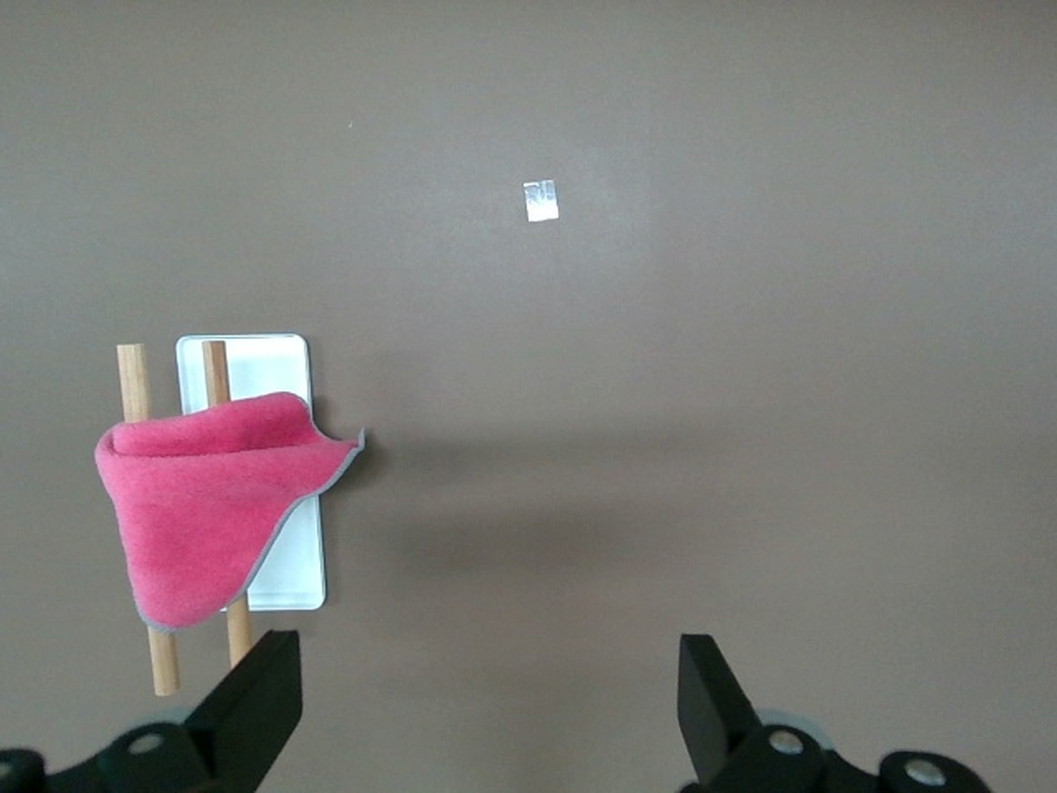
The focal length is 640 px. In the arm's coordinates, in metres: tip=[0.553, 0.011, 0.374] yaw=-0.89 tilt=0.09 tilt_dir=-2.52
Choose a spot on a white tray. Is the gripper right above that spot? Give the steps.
White tray: pixel (270, 362)
Going straight down, the gripper lands at: (523, 397)
Gap right in the picture ≈ -0.210 m
Gap up in the picture ≈ 0.035 m
Picture right, in the arm's axes = (cos(yaw), sin(yaw)) = (cos(-0.89), sin(-0.89)) = (0.629, -0.777)
Picture up, in the arm's axes = (-sin(yaw), cos(yaw)) = (0.777, 0.629)
Move = gap right · picture right + gap up · picture up = -0.210 · (0.629, -0.777) + 0.035 · (0.777, 0.629) = (-0.105, 0.185) m
Target = tip + move = (0.553, 0.011) + (-0.105, 0.185) = (0.448, 0.196) m
Length of the move = √((-0.105)² + 0.185²) = 0.213 m
Lined up (within 0.02 m)? 0.213 ≥ 0.02, so no
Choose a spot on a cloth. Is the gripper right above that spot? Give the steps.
Cloth: pixel (203, 486)
Going straight down, the gripper lands at: (523, 397)
Gap right in the picture ≈ -0.191 m
Gap up in the picture ≈ -0.023 m
Picture right, in the arm's axes = (cos(yaw), sin(yaw)) = (cos(-0.89), sin(-0.89)) = (0.629, -0.777)
Picture up, in the arm's axes = (-sin(yaw), cos(yaw)) = (0.777, 0.629)
Move = gap right · picture right + gap up · picture up = -0.191 · (0.629, -0.777) + (-0.023) · (0.777, 0.629) = (-0.138, 0.134) m
Target = tip + move = (0.553, 0.011) + (-0.138, 0.134) = (0.415, 0.145) m
Length of the move = √((-0.138)² + 0.134²) = 0.192 m
Lined up (within 0.02 m)? 0.192 ≥ 0.02, so no
